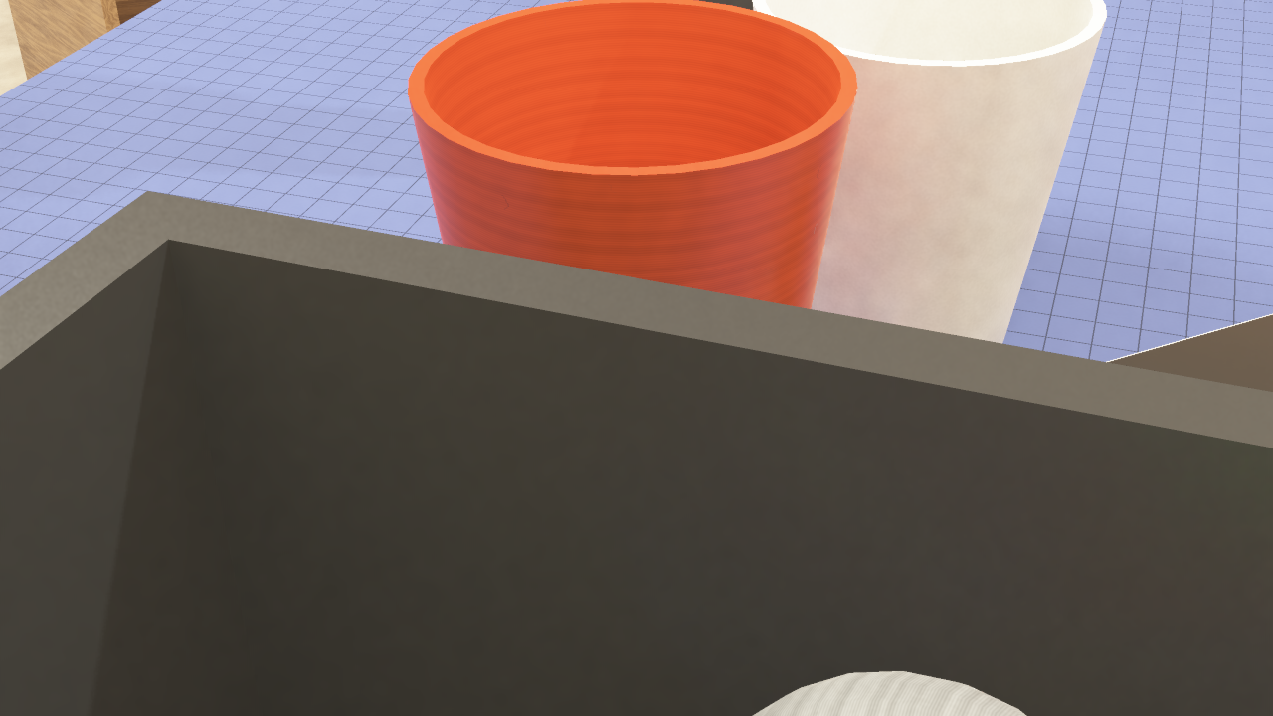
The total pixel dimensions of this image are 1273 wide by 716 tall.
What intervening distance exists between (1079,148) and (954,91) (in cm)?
18.4

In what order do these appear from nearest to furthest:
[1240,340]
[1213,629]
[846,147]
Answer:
[1213,629] < [846,147] < [1240,340]

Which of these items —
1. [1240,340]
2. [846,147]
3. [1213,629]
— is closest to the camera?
[1213,629]

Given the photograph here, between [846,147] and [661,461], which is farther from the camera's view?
[846,147]

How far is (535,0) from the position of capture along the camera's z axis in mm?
620

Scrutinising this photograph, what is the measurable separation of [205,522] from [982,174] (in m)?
0.198

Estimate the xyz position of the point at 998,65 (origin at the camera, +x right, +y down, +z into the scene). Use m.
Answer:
(0.077, -0.063, 0.330)

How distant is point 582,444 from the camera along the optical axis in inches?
7.75

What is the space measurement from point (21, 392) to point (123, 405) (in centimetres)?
2.0

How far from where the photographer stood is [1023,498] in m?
0.178

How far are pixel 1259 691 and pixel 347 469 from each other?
0.120m

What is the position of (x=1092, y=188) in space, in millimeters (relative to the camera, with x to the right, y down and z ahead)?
(141, -52, 477)

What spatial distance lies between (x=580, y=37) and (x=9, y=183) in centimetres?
24.3

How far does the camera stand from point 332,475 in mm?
216

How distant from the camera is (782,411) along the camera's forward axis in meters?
0.183

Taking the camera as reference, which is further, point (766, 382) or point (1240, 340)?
point (1240, 340)

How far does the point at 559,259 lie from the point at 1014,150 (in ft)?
0.418

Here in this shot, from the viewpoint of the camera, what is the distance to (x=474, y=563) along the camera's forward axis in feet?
0.707

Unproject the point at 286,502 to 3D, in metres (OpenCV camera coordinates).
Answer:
(-0.050, 0.021, 0.223)

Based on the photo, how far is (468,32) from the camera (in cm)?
31.4

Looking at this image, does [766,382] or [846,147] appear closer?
[766,382]

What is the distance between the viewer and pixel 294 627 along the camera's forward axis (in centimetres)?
23.7

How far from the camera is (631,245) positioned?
268mm
